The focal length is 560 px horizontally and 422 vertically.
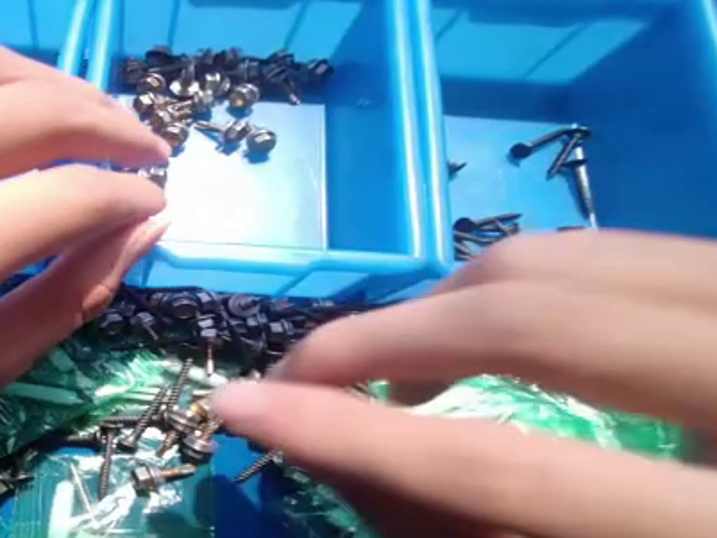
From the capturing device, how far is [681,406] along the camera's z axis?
9.3cm

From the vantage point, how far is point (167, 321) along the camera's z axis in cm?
17.7

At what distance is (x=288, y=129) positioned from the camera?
9.32 inches

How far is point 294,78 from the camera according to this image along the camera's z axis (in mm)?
245

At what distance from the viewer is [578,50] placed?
0.28m

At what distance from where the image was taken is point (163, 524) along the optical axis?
0.15m
